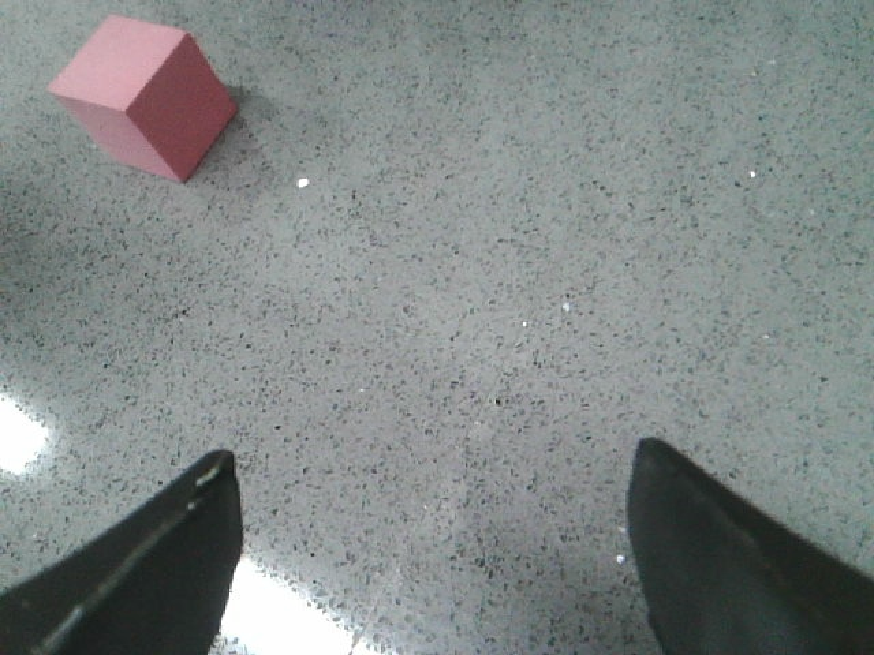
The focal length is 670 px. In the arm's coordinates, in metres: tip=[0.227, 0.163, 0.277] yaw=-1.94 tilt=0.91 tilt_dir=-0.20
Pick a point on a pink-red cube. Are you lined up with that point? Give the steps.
Pink-red cube: pixel (141, 85)
Spot straight below the gripper: (546, 613)
Offset right in the picture ~ -0.176 m
Offset up in the picture ~ 0.250 m
Picture right, in the arm's axes = (cos(yaw), sin(yaw)) = (cos(-1.94), sin(-1.94)) = (-0.361, -0.933)
Picture up, in the arm's axes = (-sin(yaw), cos(yaw)) = (0.933, -0.361)
Move = offset right * picture right + offset up * picture up = -0.176 * (-0.361, -0.933) + 0.250 * (0.933, -0.361) = (0.297, 0.074) m
Target = tip + move = (0.227, 0.163) + (0.297, 0.074) = (0.524, 0.237) m
Distance to move = sqrt(0.297**2 + 0.074**2) = 0.306 m
Lined up (within 0.02 m)? 0.306 >= 0.02, so no
